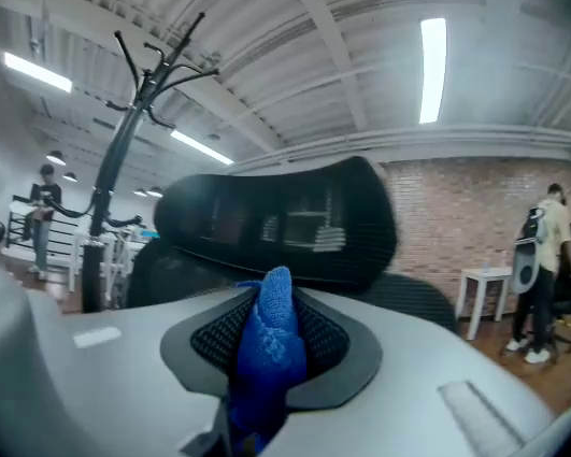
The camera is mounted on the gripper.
what depth is the surface at x=365, y=93 at 156.0 centimetres
Depth estimate for the blue cloth at x=269, y=336, please. 7.9 centimetres
Please tell me the depth of the surface at x=394, y=299 as seen from the camera. 14.2 centimetres
